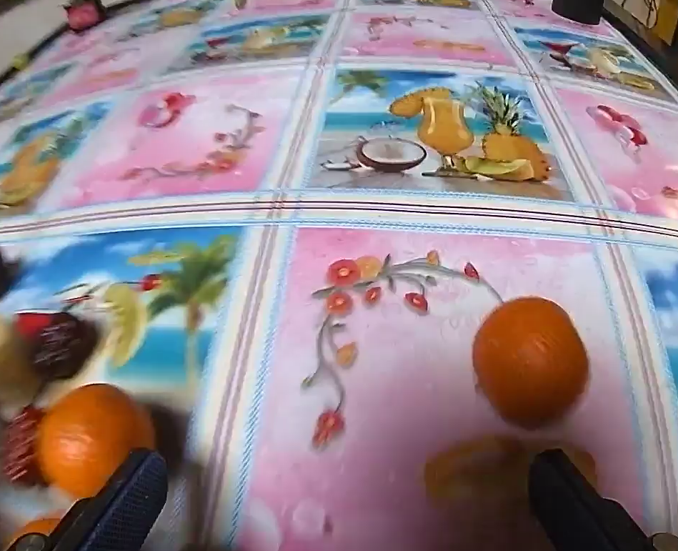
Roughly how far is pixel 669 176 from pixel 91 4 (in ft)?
2.37

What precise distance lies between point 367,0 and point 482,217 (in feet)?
1.13

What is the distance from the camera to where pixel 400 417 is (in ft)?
0.42

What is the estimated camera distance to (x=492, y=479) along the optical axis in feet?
0.37

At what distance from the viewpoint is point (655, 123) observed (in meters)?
0.23

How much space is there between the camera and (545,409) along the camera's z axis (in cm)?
10.5

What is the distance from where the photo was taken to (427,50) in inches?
11.68

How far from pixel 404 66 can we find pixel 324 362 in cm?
22.4

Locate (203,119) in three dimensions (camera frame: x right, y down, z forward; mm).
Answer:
(-83, -98, 253)

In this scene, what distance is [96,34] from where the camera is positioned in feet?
1.58

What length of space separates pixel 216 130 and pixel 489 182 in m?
0.15

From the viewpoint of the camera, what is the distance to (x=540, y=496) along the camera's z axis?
8.9 centimetres

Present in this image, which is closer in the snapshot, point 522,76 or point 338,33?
point 522,76

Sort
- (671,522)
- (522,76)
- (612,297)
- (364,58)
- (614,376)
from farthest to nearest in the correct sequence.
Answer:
(364,58) → (522,76) → (612,297) → (614,376) → (671,522)

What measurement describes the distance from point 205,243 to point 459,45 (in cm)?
25.6

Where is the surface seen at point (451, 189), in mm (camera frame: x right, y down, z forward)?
(50, -39, 192)

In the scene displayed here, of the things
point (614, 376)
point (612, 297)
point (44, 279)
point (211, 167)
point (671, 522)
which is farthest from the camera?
point (211, 167)

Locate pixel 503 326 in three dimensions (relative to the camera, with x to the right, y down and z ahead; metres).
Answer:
(0.045, 0.013, 0.114)

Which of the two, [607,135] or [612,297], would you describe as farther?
[607,135]

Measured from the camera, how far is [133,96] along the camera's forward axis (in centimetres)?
29.6

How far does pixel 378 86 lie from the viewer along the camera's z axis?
26.0 cm

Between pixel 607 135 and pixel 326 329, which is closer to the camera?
pixel 326 329

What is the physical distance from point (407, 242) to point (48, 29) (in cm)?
169.6
